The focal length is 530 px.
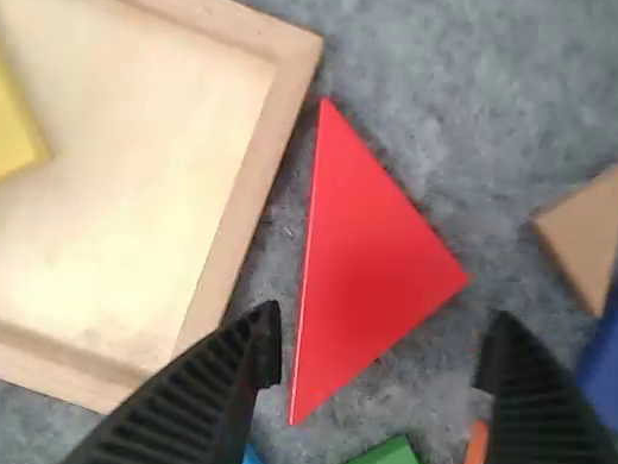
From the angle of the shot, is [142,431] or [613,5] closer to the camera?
[142,431]

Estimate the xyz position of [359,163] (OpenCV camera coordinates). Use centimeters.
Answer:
(1.4, -2.0, 15.3)

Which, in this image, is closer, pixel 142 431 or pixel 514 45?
pixel 142 431

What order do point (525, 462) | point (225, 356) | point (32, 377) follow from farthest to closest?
point (32, 377) > point (225, 356) > point (525, 462)

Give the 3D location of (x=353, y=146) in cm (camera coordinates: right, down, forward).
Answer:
(1.3, -2.4, 15.2)

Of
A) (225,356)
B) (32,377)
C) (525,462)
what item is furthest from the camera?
(32,377)

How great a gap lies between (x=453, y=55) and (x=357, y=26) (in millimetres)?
30

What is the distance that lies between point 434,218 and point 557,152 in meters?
0.043

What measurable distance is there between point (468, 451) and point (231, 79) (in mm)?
135

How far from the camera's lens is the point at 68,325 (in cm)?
16.4

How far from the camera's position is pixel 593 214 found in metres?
0.156

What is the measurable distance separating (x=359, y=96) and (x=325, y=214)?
38 mm

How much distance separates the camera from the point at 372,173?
0.154 m

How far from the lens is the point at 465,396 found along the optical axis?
16.7 cm

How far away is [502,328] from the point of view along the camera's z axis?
0.366 feet

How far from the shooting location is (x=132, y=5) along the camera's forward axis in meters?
0.159

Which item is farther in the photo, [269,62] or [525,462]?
[269,62]

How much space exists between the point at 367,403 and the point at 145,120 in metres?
0.110

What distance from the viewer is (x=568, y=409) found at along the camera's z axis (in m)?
0.090

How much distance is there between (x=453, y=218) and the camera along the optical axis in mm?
163

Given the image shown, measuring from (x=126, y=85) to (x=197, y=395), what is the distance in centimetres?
10.4

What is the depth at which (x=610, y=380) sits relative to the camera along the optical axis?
0.159 meters

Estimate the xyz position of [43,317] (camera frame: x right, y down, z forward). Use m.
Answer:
(-0.080, 0.026, 0.164)
